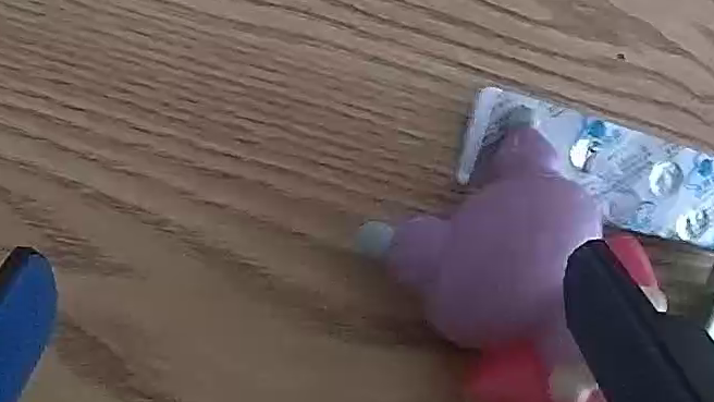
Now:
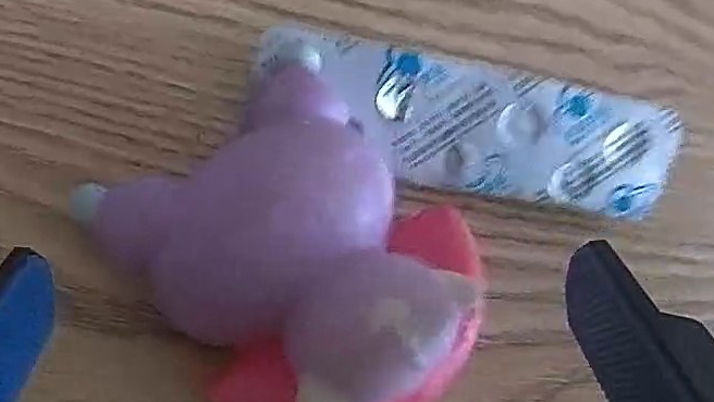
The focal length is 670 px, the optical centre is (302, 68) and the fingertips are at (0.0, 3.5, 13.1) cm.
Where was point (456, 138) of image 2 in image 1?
[621, 188]
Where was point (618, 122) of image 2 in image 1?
out of view
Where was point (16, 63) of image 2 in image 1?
[261, 106]
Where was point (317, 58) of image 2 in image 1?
[539, 121]
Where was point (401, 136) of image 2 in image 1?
[585, 184]
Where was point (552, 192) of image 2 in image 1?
[679, 232]
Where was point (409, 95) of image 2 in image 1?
[595, 153]
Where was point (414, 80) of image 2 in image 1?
[599, 141]
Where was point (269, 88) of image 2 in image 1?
[505, 144]
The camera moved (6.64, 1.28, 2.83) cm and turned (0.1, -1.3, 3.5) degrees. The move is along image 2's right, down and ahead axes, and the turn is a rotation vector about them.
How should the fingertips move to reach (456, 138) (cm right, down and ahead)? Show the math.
Match in image 1: (621, 188)
Lens distortion: too large to triangulate
Estimated depth ≈ 15.0 cm
Right of the camera = (x - centre x) * depth / focal length = (456 - 302) * 15.0 / 670 = 3.4 cm
Down from the camera = (y - centre y) * depth / focal length = (138 - 68) * 15.0 / 670 = 1.6 cm
From the fingertips = (right, down, depth) - fingertips = (3.4, 1.6, 15.0) - (0.0, 3.5, 13.1) = (3.4, -1.9, 1.9) cm
Would closing now pinch that exact spot? no
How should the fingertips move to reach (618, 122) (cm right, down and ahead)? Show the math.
Match in image 1: out of view, so can't triangulate
Estimated depth ≈ 15.2 cm
Right of the camera ≈ 7.8 cm
Down from the camera ≈ 1.3 cm
From the fingertips = (right, down, depth) - fingertips = (7.8, 1.3, 15.2) - (0.0, 3.5, 13.1) = (7.8, -2.2, 2.1) cm
Would closing now pinch that exact spot? no
